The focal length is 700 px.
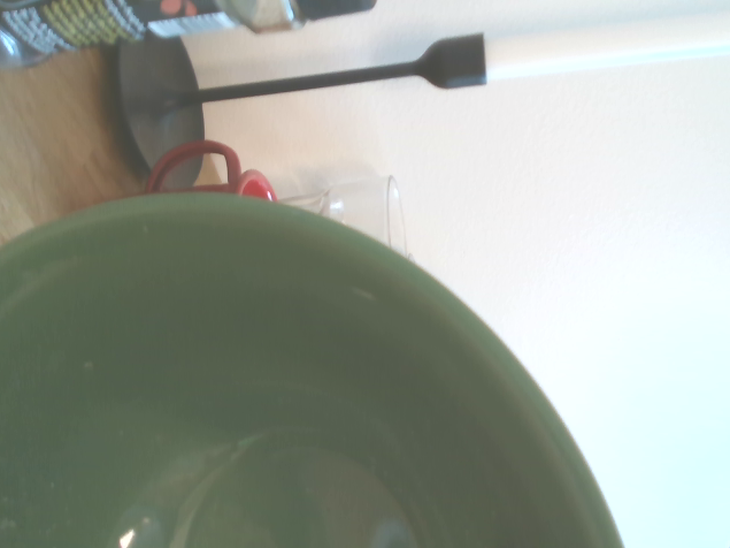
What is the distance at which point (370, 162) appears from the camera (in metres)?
0.55

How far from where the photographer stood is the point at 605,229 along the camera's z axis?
0.57m

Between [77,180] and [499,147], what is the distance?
32.6 cm

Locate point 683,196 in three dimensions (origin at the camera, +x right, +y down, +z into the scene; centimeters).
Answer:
(25.2, -6.2, 55.6)

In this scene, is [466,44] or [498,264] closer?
[466,44]

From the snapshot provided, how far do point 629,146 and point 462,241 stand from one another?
5.77 inches

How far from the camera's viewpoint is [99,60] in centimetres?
34.5

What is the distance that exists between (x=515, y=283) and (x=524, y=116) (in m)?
0.14

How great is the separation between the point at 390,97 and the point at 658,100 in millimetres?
199

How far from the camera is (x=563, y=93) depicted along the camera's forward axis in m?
0.52

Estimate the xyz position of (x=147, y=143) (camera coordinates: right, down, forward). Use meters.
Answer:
(-0.120, -0.072, 0.386)

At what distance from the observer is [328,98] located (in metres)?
0.53

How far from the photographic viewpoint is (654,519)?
28.14 inches

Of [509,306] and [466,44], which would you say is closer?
[466,44]

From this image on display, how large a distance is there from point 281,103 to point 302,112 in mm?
18

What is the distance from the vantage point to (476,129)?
53.4 cm

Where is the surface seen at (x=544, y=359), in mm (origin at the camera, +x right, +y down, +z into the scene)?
(161, 77, 629)

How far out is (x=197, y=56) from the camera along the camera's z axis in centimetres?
50.9

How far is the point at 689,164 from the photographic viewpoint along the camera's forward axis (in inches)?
21.39

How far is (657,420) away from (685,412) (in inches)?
1.04
